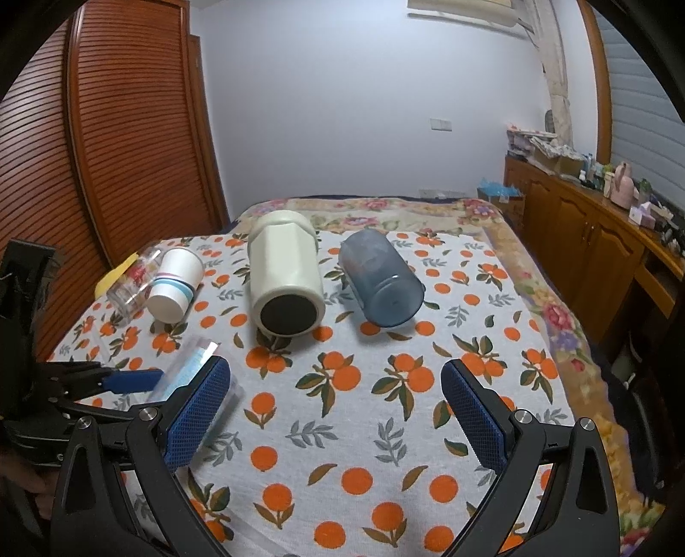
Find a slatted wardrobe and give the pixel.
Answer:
(127, 141)

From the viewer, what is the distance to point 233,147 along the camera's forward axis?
2010 millimetres

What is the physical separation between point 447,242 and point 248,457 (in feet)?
1.310

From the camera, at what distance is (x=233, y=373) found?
0.739 ft

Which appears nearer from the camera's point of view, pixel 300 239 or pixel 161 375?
pixel 161 375

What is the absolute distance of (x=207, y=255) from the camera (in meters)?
0.424

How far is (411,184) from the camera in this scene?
202.9 centimetres

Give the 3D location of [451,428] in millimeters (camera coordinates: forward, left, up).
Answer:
(165, -88, -110)

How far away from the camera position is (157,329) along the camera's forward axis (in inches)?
10.86

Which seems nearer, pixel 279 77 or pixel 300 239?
pixel 300 239

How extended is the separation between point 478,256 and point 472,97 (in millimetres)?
2017

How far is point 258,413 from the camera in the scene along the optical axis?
191 mm

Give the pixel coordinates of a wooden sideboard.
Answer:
[600,240]

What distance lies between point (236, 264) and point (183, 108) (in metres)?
1.163

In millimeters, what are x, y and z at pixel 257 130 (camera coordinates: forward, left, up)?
(1906, 663, 1312)

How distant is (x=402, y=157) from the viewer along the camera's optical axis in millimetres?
1911

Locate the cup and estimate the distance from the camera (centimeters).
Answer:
[171,285], 26.9 centimeters

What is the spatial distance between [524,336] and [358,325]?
0.600 ft

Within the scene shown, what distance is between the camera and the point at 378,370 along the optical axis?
0.220 m

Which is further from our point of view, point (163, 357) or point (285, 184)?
point (285, 184)
